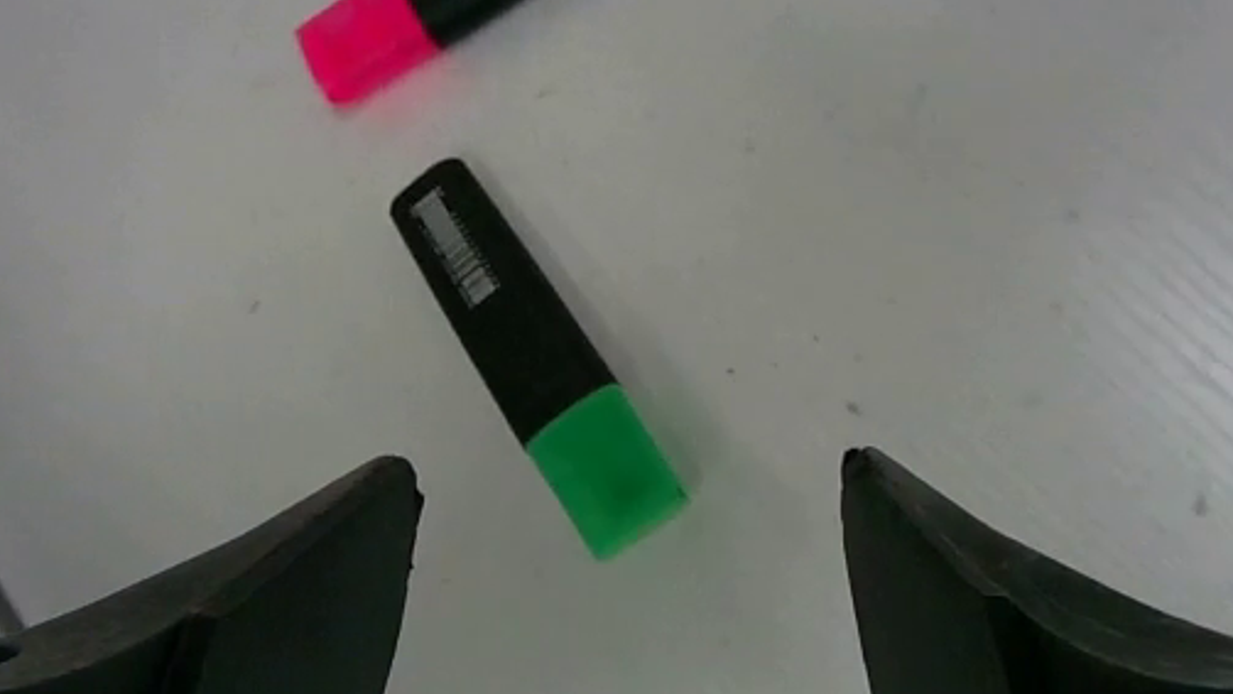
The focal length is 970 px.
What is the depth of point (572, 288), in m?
0.233
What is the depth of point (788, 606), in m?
0.212
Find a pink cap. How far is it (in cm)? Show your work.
Position in the image: (366, 38)
Edges: (340, 0), (386, 78)
Span in the image = sqrt((386 - 340)^2 + (78 - 0)^2) = 91 px
Actual span ≈ 2.2 cm
Depth = focal length * actual span / span in the image = 970 * 2.2 / 91 = 23.5 cm
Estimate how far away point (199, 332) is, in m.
0.263
